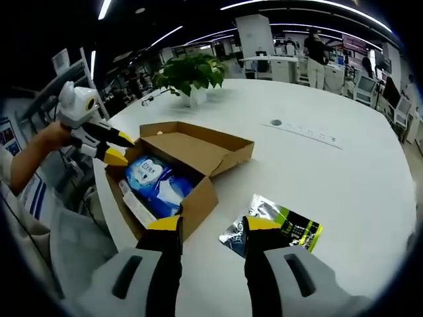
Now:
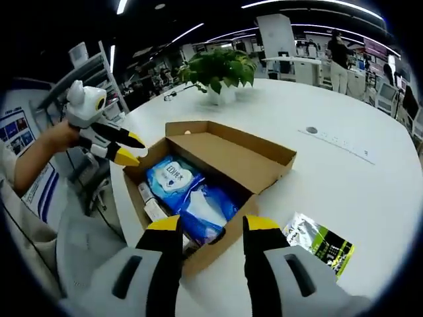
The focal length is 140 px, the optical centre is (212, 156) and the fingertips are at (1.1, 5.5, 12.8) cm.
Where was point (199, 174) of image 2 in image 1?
[167, 166]
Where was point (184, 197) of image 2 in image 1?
[154, 187]
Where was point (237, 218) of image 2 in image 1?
[192, 196]
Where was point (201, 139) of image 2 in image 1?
[171, 138]
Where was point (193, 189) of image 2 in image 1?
[161, 179]
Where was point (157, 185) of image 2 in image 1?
[134, 180]
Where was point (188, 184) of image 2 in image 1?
[158, 176]
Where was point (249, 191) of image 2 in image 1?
[204, 175]
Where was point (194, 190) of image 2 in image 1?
[163, 180]
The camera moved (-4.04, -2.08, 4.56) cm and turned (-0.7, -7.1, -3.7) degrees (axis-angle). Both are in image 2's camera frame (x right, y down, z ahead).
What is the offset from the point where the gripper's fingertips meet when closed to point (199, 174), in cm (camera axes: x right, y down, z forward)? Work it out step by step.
Match in image 1: (167, 166)
Lens distortion: too large to triangulate
Depth by eye ≈ 28.3 cm
Right of the camera = (x - centre x) * depth / focal length = (199 - 212) * 28.3 / 140 = -2.6 cm
Down from the camera = (y - centre y) * depth / focal length = (174 - 156) * 28.3 / 140 = 3.6 cm
Offset = (right, down, depth) - fingertips = (-2.6, 3.6, 28.3) - (1.1, 5.5, 12.8) = (-3.7, -1.9, 15.5) cm
Would the fingertips close on that exact spot? no
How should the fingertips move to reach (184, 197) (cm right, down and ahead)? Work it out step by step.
Match in image 1: (154, 187)
Lens distortion: small
Without the rotation = (154, 187) rotated by (0.7, 7.1, 3.7) degrees = (172, 181)
Shift in y = 181 - 197 = -16 px
Pixels from centre = 181 - 156 = 25 px
Depth = (focal length * move down - pixels from centre * move ahead) / shift = (140 * (-2.08) - 25 * 4.56) / (-16) = (-291.2 - 114) / (-16) = -405.2 / (-16) = 25.3 cm
Right of the camera ≈ -5.4 cm
Down from the camera ≈ 8.0 cm
Offset = (right, down, depth) - fingertips = (-5.4, 8.0, 25.3) - (1.1, 5.5, 12.8) = (-6.5, 2.5, 12.5) cm
Would the fingertips close on that exact spot? no
